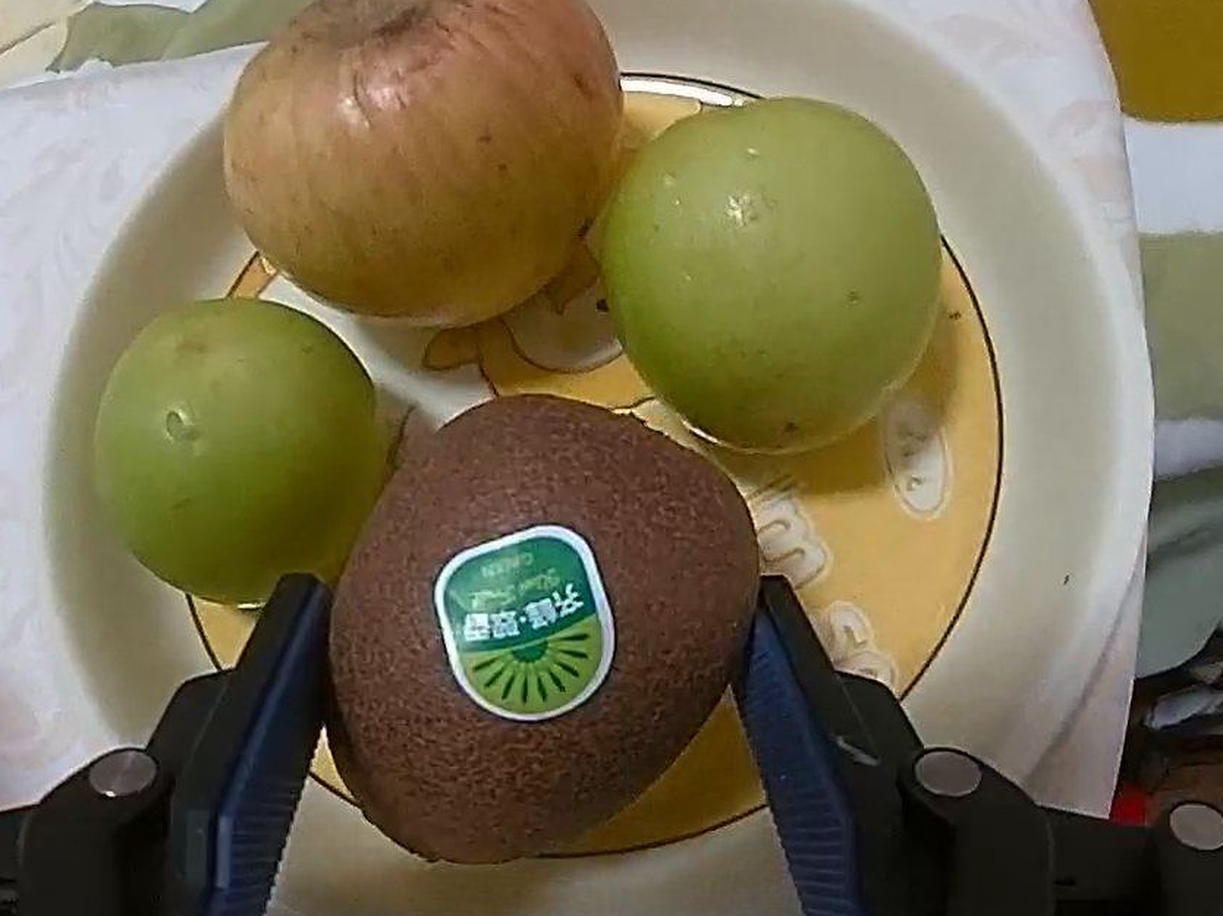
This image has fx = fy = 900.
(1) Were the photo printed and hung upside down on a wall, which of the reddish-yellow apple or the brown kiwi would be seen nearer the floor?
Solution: the reddish-yellow apple
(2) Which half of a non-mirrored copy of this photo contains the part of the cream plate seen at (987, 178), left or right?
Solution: right
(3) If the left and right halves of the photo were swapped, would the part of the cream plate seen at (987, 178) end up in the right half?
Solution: no
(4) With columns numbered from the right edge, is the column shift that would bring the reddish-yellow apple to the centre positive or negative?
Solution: negative
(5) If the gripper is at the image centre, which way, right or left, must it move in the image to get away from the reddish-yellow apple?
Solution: right
